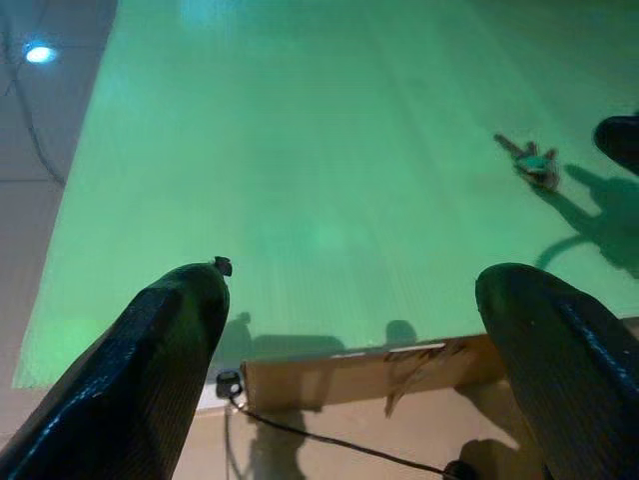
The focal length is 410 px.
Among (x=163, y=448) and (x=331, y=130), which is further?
(x=331, y=130)

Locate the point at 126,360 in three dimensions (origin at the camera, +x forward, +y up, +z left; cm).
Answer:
(6.1, -1.8, 3.0)

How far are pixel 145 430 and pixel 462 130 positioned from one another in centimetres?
30.7

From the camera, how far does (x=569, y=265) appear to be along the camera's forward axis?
248 millimetres

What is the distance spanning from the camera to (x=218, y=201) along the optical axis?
0.779 feet

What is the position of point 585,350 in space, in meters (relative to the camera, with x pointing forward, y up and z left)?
(0.066, -0.018, -0.043)

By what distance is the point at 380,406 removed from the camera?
2.565 feet

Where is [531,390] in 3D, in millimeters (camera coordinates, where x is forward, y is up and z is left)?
(77, -28, -40)

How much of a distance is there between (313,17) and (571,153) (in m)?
0.263

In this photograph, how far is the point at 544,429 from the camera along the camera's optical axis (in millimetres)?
73

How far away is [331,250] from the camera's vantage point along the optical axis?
0.228 m

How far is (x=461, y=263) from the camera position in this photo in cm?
23.7

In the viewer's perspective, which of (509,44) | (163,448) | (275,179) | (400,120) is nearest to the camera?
(163,448)

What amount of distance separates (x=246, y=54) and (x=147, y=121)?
0.112 m

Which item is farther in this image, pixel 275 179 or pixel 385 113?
pixel 385 113

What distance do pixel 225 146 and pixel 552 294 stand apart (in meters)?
0.229

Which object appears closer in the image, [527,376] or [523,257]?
[527,376]

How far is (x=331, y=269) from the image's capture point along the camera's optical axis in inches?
8.71

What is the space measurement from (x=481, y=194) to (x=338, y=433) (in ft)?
2.011

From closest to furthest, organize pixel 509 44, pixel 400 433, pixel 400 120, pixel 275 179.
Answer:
pixel 275 179, pixel 400 120, pixel 509 44, pixel 400 433

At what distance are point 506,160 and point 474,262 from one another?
4.10 inches

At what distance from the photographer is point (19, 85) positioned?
1.016m

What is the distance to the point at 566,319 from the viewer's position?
0.071 meters
